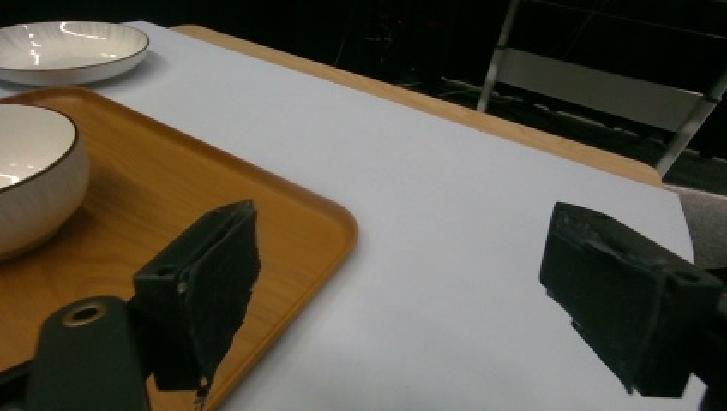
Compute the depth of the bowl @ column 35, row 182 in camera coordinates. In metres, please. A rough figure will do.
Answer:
approx. 0.19 metres
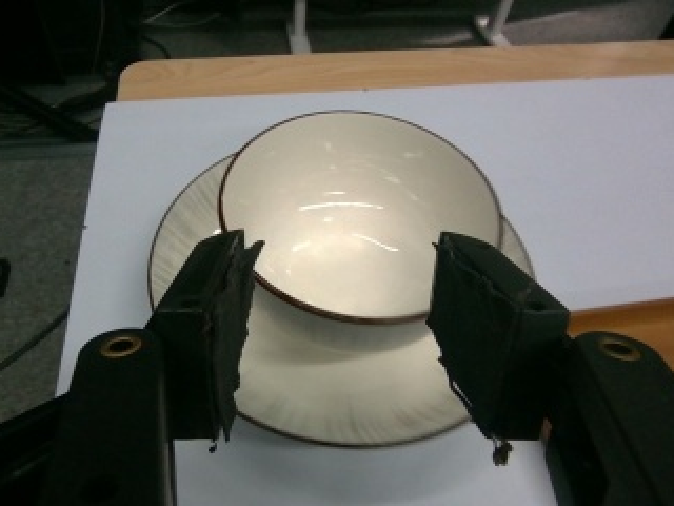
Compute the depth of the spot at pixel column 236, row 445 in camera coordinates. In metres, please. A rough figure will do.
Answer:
approx. 0.19 metres
